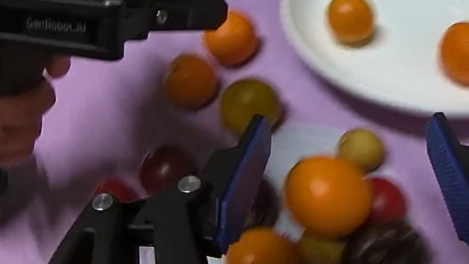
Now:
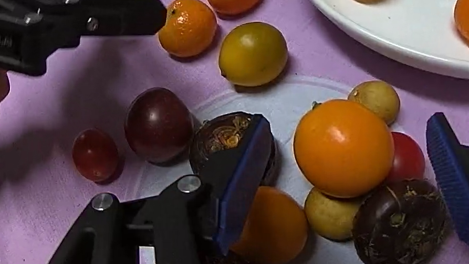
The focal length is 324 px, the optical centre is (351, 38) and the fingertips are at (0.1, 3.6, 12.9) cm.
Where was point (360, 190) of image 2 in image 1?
[346, 229]
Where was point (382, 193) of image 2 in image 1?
[365, 232]
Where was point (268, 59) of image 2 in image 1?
[264, 109]
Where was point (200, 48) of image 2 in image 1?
[203, 101]
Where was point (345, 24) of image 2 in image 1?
[330, 75]
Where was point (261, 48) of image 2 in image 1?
[255, 104]
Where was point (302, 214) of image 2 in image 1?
[295, 252]
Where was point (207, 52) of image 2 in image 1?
[209, 106]
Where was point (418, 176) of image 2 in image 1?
[399, 216]
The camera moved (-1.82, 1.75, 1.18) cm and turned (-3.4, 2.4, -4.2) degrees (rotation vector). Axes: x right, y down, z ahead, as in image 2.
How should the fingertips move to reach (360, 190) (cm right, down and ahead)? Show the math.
In image 1: (346, 229)
Lens distortion: too large to triangulate
Depth by eye: about 11.0 cm
Right of the camera: about 0.3 cm
Down from the camera: about 5.6 cm
Offset = (right, down, depth) - fingertips = (0.3, 5.6, 11.0) - (0.1, 3.6, 12.9) = (0.2, 2.0, -1.9) cm
Would closing now pinch that exact spot? maybe
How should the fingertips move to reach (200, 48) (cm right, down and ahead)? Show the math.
In image 1: (203, 101)
Lens distortion: too large to triangulate
Depth by eye: about 20.0 cm
Right of the camera: about -10.1 cm
Down from the camera: about 0.7 cm
Offset = (right, down, depth) - fingertips = (-10.1, 0.7, 20.0) - (0.1, 3.6, 12.9) = (-10.2, -2.9, 7.1) cm
Would closing now pinch that exact spot? no
